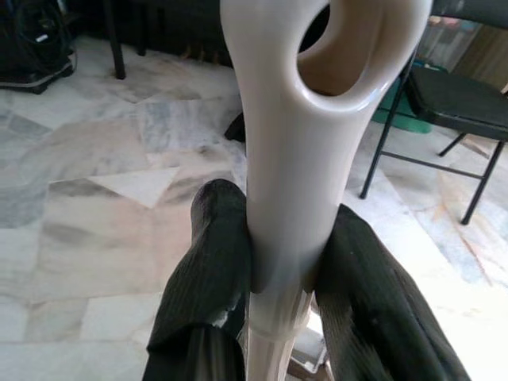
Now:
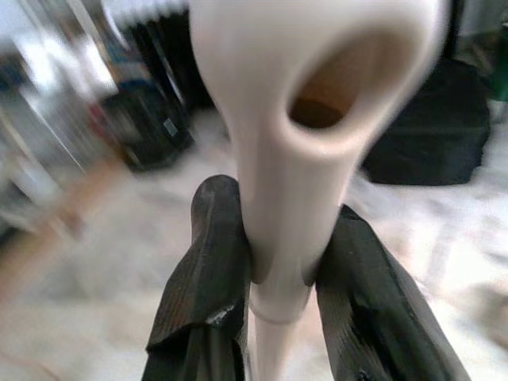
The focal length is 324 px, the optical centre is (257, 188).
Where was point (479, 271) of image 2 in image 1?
hidden
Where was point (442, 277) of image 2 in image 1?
hidden
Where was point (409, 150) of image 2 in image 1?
hidden
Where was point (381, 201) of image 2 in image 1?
hidden
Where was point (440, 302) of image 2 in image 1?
hidden
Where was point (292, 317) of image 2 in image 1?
on the gripper
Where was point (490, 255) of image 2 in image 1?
hidden
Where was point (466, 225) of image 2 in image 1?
hidden
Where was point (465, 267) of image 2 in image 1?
hidden
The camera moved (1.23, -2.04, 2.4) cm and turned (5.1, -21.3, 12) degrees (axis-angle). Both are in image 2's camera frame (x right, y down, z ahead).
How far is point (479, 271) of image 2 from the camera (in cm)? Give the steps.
Same point in image 1: hidden, so can't triangulate
Depth by eye ≈ 83.0 cm
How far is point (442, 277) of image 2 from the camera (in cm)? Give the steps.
Same point in image 1: hidden, so can't triangulate
Depth by eye ≈ 83.9 cm
